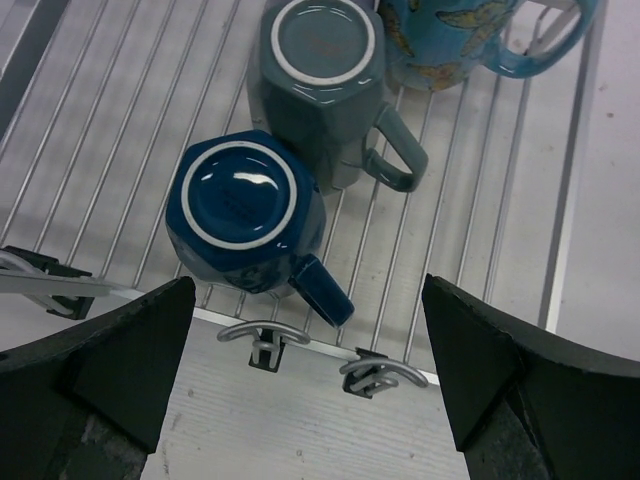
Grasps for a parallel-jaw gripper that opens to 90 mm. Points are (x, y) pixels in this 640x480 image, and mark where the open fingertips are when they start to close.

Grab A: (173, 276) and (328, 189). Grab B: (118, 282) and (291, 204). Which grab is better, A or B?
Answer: A

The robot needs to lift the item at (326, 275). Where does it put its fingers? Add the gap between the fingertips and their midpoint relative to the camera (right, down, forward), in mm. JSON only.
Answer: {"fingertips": [[206, 304], [313, 168]], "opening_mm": 82, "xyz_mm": [-31, -4, 185]}

